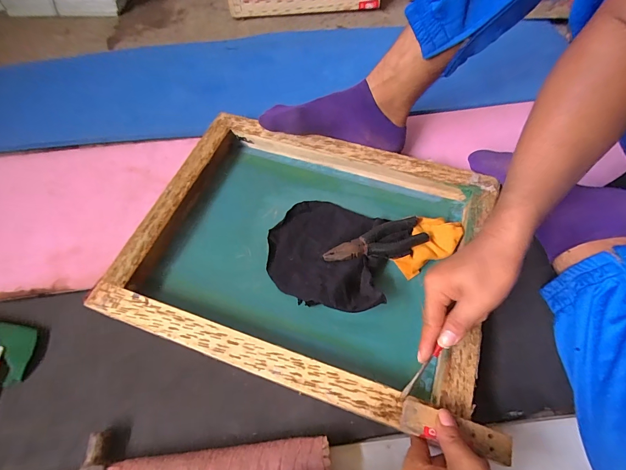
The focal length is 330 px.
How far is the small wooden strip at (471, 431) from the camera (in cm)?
33.4
